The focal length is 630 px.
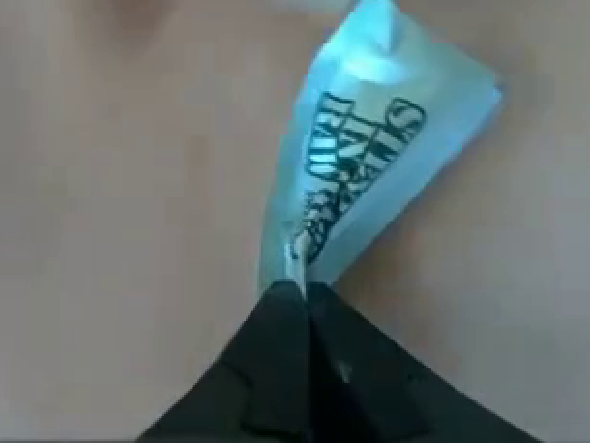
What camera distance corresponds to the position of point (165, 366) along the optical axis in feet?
0.35

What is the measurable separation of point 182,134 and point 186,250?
0.068 feet

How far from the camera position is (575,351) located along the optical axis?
108 millimetres

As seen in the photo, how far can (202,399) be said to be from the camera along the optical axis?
0.07 metres

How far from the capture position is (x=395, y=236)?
0.11 meters

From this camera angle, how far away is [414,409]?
2.65 inches

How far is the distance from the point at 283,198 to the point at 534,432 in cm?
5.7

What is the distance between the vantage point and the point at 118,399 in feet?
0.35

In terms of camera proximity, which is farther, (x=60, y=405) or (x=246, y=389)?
(x=60, y=405)

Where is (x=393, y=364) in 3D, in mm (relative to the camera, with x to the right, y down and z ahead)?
(12, 18, 79)

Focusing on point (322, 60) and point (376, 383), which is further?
point (322, 60)

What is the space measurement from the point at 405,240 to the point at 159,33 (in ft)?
0.19

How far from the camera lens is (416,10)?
0.368 feet

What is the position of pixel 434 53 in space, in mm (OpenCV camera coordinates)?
(23, -28, 105)

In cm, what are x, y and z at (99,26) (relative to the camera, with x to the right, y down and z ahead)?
(-3.6, -3.6, 11.3)

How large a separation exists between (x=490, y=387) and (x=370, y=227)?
0.03 m

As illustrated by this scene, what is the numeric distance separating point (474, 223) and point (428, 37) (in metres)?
0.03

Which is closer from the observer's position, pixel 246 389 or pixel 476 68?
pixel 246 389

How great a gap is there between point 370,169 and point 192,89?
3.5cm

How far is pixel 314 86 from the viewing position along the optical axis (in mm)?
105

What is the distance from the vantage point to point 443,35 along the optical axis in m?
0.11
